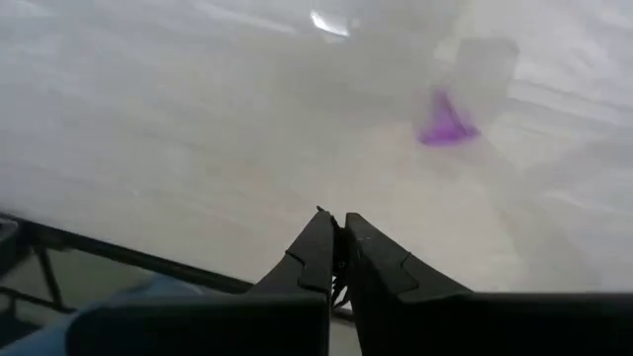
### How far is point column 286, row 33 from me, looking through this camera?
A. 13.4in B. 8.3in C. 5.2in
C.

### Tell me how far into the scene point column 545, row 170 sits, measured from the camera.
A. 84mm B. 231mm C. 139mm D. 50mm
C.

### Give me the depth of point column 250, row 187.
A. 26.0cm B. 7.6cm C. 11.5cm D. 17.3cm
D.

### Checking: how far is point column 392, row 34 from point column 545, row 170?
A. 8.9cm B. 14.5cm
A.

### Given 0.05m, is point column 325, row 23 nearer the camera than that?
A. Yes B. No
B.

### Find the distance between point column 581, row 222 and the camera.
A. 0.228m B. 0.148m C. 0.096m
B.

